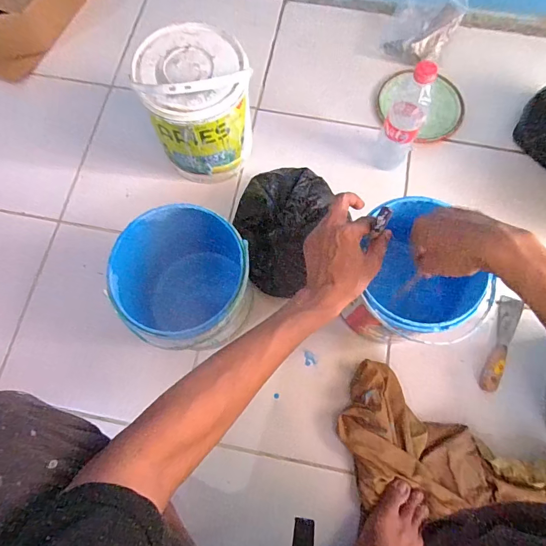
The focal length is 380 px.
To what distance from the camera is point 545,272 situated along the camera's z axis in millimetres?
313

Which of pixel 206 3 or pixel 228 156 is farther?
pixel 206 3

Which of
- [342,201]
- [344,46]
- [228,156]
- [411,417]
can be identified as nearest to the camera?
[342,201]

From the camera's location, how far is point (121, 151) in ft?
2.600

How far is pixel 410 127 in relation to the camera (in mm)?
596

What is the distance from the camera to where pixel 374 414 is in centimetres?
54.7

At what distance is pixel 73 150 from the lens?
72.5cm

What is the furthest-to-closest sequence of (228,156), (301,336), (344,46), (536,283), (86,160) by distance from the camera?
(344,46) → (86,160) → (228,156) → (301,336) → (536,283)

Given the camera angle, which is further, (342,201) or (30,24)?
(30,24)

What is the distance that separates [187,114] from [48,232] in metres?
0.336

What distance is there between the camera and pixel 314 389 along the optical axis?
1.988ft

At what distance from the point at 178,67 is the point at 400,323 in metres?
0.487

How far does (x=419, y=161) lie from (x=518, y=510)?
2.025 ft

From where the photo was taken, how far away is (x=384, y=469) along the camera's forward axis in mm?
544

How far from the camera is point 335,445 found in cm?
58.0

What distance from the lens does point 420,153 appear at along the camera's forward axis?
29.38 inches

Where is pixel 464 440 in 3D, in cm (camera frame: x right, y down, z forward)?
(28.1, 24.6, 55.3)

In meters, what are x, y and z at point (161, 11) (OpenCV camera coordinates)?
(-0.247, -0.580, 0.835)

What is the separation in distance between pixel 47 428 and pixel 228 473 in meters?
0.344

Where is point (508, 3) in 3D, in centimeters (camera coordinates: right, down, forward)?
(50.4, -57.6, 80.7)

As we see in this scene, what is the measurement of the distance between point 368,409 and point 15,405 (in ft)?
1.434

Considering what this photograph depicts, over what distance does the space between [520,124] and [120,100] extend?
2.619 ft

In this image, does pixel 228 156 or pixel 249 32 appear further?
pixel 249 32
